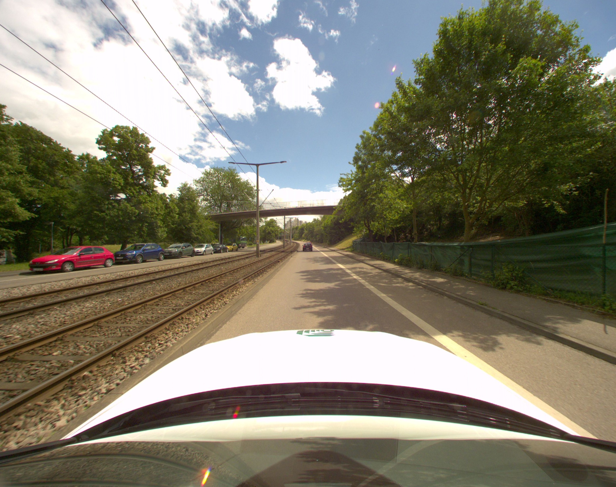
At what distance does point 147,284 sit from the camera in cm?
916

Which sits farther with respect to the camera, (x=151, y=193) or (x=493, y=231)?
(x=493, y=231)

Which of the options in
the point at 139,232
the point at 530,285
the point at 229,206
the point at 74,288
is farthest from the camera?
the point at 229,206

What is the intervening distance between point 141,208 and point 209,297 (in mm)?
19145

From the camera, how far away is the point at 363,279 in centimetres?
978

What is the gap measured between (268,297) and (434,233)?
3036cm

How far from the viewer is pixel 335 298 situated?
6.49m

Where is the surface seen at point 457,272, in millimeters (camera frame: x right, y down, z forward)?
(5697, 1178, 9026)

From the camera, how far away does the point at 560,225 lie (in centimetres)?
1894

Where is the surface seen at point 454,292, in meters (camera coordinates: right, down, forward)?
(4.03, 1.42, 6.53)

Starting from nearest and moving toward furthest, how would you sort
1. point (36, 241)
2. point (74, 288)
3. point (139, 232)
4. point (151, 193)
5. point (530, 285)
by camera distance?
point (530, 285) < point (74, 288) < point (139, 232) < point (151, 193) < point (36, 241)

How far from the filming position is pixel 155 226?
75.7ft

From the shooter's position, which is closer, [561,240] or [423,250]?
[561,240]

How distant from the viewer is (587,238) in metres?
4.89

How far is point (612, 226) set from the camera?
4380mm

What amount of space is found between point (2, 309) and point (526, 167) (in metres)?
16.2

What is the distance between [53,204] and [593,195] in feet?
142

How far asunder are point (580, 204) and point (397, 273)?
59.9 feet

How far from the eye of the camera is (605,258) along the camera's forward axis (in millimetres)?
4595

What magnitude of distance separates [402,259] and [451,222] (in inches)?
792

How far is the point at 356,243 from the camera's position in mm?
28957

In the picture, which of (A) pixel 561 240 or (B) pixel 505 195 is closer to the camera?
(A) pixel 561 240

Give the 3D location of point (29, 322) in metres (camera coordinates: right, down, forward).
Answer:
(-5.96, 1.66, 4.86)
